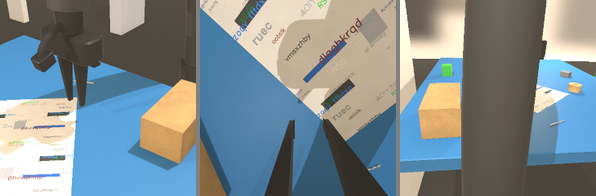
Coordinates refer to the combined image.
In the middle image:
gripper-frame offset to the sheet of paper?
[A] left: 3.2 cm; down: 7.9 cm; forward: 3.7 cm
[B] right: 3.2 cm; up: 7.9 cm; forward: 3.7 cm
[C] right: 3.2 cm; down: 7.9 cm; forward: 3.7 cm
[D] left: 3.2 cm; up: 7.9 cm; forward: 3.7 cm
Answer:
[B]
